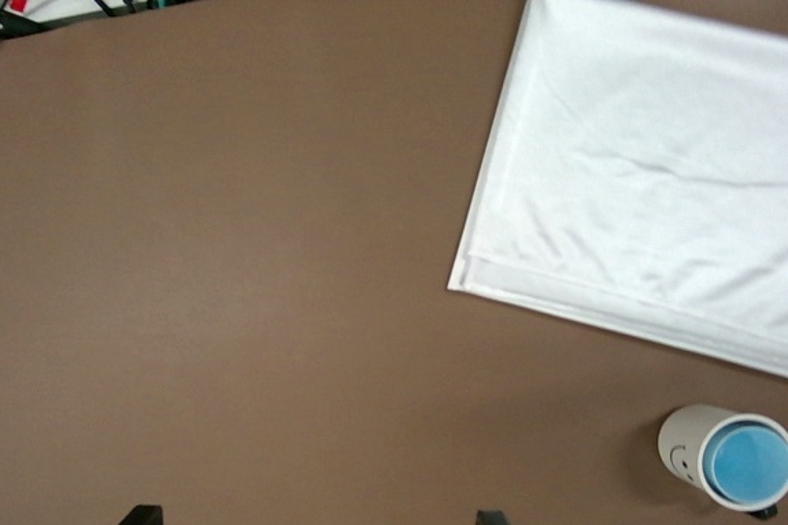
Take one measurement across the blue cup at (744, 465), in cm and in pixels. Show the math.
Physical size ≈ 8.1 cm
Edges: (744, 421), (744, 505)
Size in pixels = 505 − 421 = 84 px
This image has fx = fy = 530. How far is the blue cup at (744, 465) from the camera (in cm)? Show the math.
Depth = focal length × physical size / size in pixels = 530 × 8.1 / 84 = 51.1 cm
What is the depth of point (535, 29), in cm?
58.7
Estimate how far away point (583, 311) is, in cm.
59.7
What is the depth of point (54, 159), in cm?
61.7
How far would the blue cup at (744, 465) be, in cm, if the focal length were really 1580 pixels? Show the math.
Depth = focal length × physical size / size in pixels = 1580 × 8.1 / 84 = 152.4 cm
